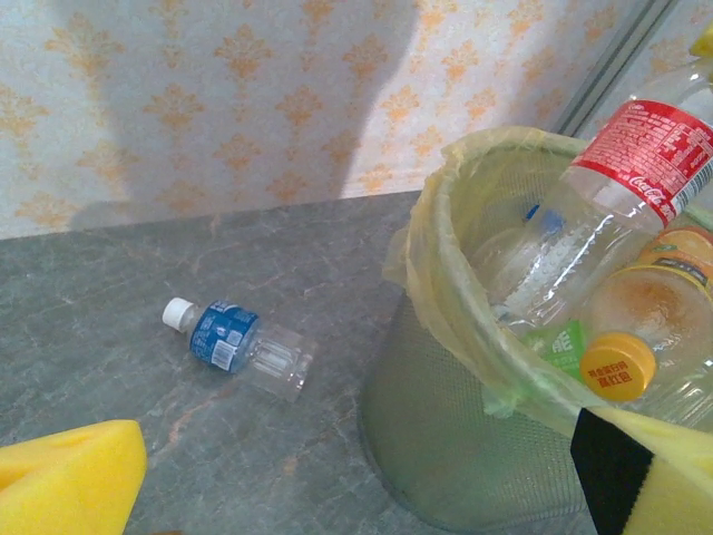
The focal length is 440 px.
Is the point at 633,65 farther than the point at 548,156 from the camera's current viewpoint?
Yes

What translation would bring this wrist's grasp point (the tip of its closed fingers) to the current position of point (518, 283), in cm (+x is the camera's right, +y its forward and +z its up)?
(10.0, 17.0, 2.6)

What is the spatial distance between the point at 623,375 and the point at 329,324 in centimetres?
35.7

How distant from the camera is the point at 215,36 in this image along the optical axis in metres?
0.422

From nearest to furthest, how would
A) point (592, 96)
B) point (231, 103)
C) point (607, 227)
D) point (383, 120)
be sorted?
point (607, 227), point (231, 103), point (383, 120), point (592, 96)

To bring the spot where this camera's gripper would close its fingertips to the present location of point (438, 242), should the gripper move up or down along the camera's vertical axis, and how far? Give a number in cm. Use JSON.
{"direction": "up", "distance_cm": 4.9}

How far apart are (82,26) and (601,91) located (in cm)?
70.1

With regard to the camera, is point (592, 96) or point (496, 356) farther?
point (592, 96)

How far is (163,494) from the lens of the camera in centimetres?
37.7

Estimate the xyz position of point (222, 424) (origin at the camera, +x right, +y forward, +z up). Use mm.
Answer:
(-126, 426, -152)

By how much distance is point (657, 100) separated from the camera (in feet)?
0.729

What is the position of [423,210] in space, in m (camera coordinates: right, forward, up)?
(0.047, 0.282, 0.038)

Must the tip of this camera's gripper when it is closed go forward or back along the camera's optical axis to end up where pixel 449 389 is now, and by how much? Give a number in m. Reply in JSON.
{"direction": "forward", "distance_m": 0.185}

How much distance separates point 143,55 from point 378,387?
14.98 inches

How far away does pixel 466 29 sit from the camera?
1.749 feet

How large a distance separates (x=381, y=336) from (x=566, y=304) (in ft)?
0.988

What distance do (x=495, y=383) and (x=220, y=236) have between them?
0.441 meters

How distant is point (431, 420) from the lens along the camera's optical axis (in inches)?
12.26

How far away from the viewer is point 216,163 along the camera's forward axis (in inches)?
21.10

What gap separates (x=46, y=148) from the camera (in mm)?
438

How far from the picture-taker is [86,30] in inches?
14.75

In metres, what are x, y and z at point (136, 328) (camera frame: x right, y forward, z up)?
(-0.229, 0.465, -0.064)

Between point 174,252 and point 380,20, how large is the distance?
1.185ft

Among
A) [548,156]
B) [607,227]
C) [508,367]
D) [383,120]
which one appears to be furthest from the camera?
[383,120]

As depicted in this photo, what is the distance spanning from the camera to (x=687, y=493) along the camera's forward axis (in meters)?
0.061

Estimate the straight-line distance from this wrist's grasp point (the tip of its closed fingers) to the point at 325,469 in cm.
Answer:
36.6

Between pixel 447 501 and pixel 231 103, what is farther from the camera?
pixel 231 103
